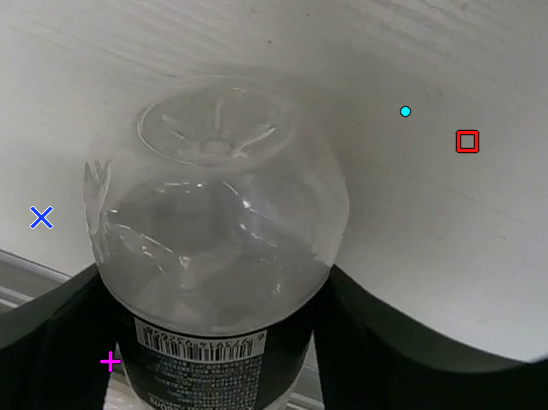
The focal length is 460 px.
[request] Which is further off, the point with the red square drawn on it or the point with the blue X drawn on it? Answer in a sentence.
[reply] Between the point with the red square drawn on it and the point with the blue X drawn on it, the more distant from the lens is the point with the blue X drawn on it.
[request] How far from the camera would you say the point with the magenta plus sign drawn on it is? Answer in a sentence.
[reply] The point with the magenta plus sign drawn on it has a depth from the camera of 121 mm.
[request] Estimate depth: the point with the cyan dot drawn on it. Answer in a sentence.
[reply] From where the picture was taken, the point with the cyan dot drawn on it is about 137 mm away.
